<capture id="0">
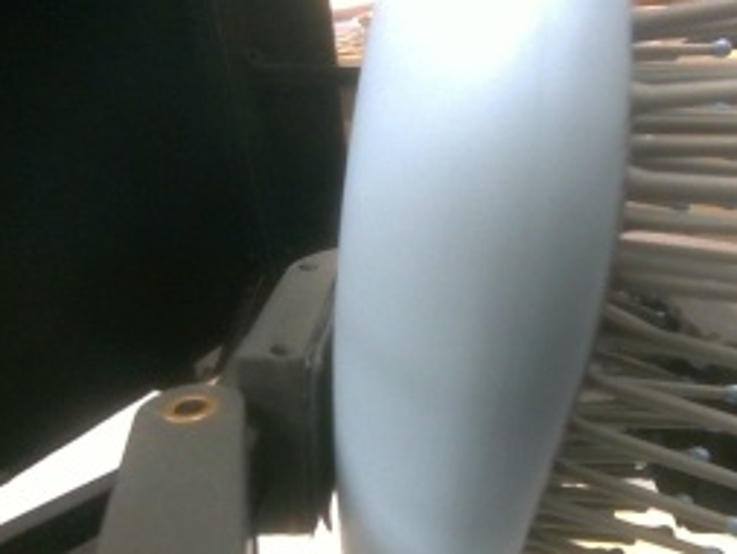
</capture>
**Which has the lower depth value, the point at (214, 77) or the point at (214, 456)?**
the point at (214, 456)

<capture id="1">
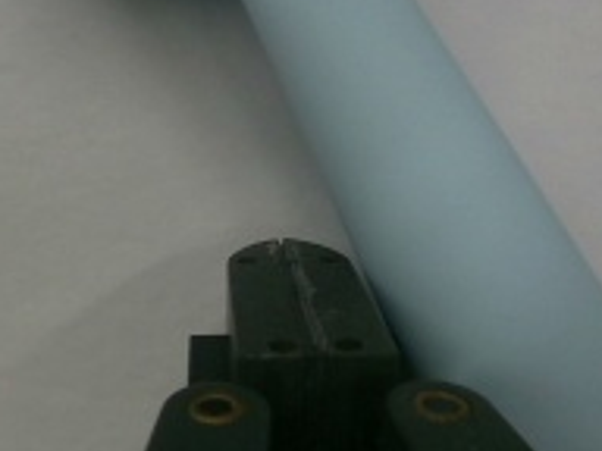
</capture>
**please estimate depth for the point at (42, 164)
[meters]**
~0.13 metres

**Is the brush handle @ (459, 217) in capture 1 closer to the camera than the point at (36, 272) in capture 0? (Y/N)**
Y

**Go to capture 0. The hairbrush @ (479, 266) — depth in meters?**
~0.05 metres

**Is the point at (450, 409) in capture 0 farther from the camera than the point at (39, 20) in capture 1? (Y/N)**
N

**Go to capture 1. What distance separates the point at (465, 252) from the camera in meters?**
~0.09 metres

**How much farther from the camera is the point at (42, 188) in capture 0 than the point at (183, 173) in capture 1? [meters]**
1.12 metres

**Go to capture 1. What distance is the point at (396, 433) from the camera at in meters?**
~0.07 metres

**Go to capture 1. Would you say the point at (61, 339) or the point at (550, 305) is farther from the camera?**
the point at (61, 339)

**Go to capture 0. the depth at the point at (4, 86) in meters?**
~1.17 metres

